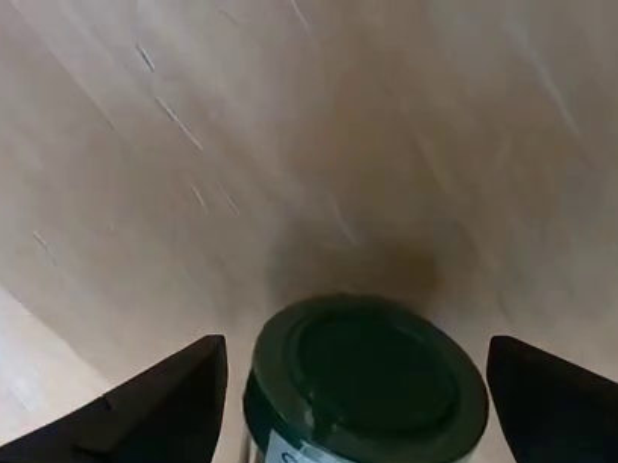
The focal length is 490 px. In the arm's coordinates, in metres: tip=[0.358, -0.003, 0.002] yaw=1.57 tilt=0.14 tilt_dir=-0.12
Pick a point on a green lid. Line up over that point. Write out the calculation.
Green lid: at (367, 391)
Where the gripper would land: (361, 362)
Error right in the image ~ 0.000 m
Error up in the image ~ 0.012 m, ignoring height (the point only appears below the landing spot because of the viewpoint)
Image right, in the arm's axes = (cos(yaw), sin(yaw)) = (cos(1.57), sin(1.57)) = (0.001, 1.000)
Image up, in the arm's axes = (-sin(yaw), cos(yaw)) = (-1.000, 0.001)
Move = error right * image right + error up * image up = 0.000 * (0.001, 1.000) + 0.012 * (-1.000, 0.001) = (-0.012, 0.000) m
New position = tip + move = (0.358, -0.003) + (-0.012, 0.000) = (0.346, -0.003) m
Distance to move = sqrt((-0.012)**2 + 0.000**2) = 0.012 m
Lined up before the move (within 0.02 m)? 0.012 < 0.02, so yes
